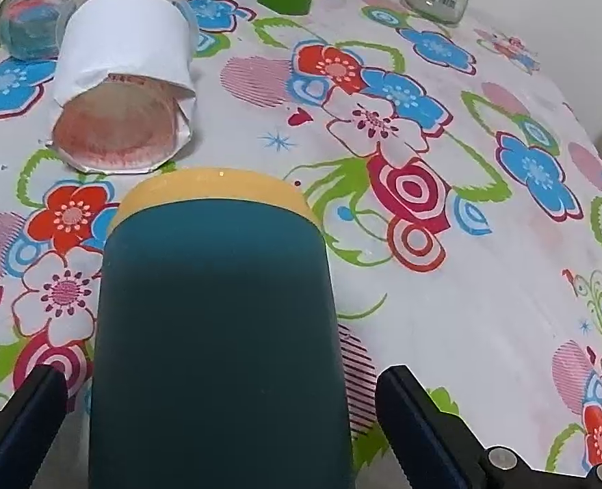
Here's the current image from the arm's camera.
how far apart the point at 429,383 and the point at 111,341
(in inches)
My estimate is 4.6 in.
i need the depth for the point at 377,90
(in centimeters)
Estimated at 27.5 cm.
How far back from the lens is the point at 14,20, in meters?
About 0.194 m.
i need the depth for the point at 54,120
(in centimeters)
That's 13.8 cm.
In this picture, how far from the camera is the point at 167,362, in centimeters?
Roughly 8.0 cm from the viewpoint.
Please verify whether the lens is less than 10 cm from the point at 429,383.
no
